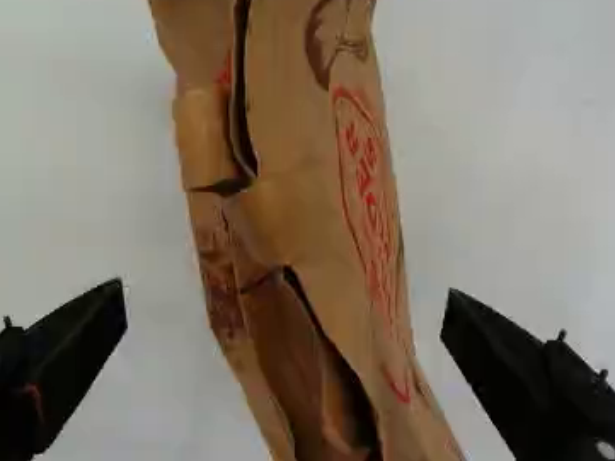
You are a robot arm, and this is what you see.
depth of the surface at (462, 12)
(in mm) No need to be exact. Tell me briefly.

Looking through the camera, the surface at (462, 12) is about 403 millimetres away.

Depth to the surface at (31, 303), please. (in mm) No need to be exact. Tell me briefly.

From where the picture was taken, the surface at (31, 303) is about 395 millimetres away.

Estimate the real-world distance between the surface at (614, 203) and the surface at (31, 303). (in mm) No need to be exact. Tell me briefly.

The 3D distance between the surface at (614, 203) and the surface at (31, 303) comes to 635 millimetres.

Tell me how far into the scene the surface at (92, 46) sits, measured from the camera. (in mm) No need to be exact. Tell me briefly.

The z-distance from the camera to the surface at (92, 46) is 353 millimetres.

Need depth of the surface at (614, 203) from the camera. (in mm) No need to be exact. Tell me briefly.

Seen from the camera, the surface at (614, 203) lies at a depth of 475 millimetres.

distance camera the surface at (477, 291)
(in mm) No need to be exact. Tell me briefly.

The z-distance from the camera to the surface at (477, 291) is 472 millimetres.

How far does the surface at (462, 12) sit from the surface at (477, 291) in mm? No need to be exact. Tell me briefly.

The distance of the surface at (477, 291) from the surface at (462, 12) is about 296 millimetres.

